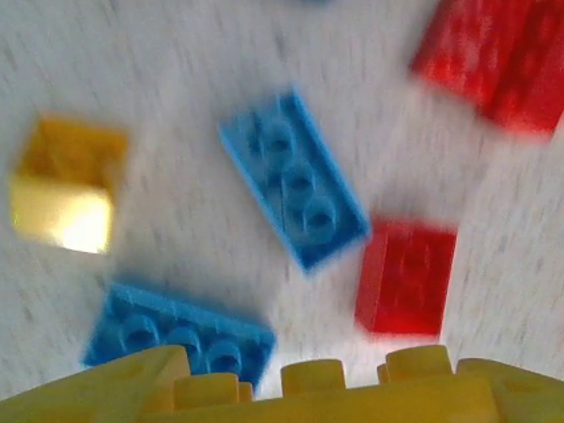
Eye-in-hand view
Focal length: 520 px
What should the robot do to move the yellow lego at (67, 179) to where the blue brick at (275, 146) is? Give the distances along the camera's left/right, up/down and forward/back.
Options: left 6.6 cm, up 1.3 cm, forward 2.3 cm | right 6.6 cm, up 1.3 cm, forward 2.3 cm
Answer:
right 6.6 cm, up 1.3 cm, forward 2.3 cm
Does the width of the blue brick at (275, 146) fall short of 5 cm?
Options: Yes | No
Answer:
Yes
